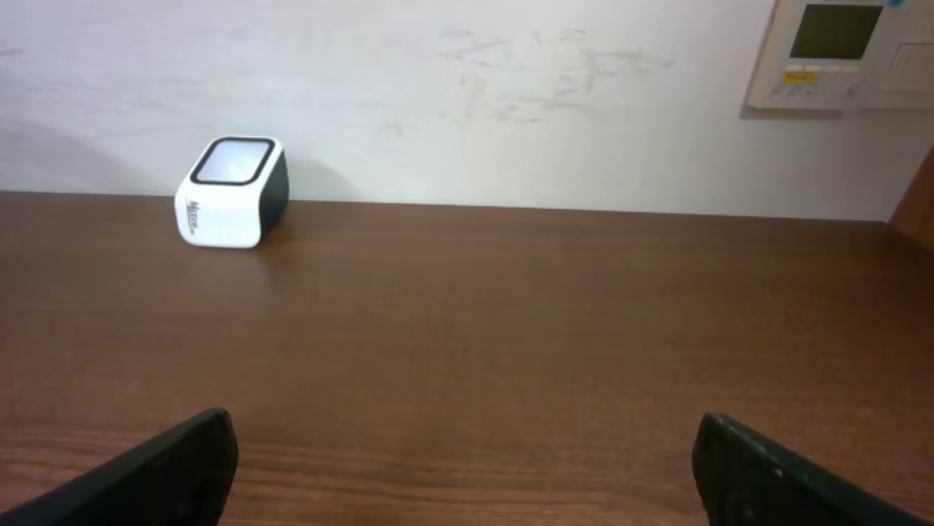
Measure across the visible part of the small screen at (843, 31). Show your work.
Physical size ≈ 8.1 cm
Endpoints: (798, 30), (871, 32)
Apparent size = √((871 − 798)² + (32 − 30)²) = 73 px
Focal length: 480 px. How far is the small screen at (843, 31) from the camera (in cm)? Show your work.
Distance from the camera = focal length × physical size / apparent size = 480 × 8.1 / 73 = 53.3 cm
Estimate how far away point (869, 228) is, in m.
0.615
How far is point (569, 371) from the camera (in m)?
0.358
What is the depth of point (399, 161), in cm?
60.7
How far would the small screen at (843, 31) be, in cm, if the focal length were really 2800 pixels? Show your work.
Distance from the camera = focal length × physical size / apparent size = 2800 × 8.1 / 73 = 310.7 cm
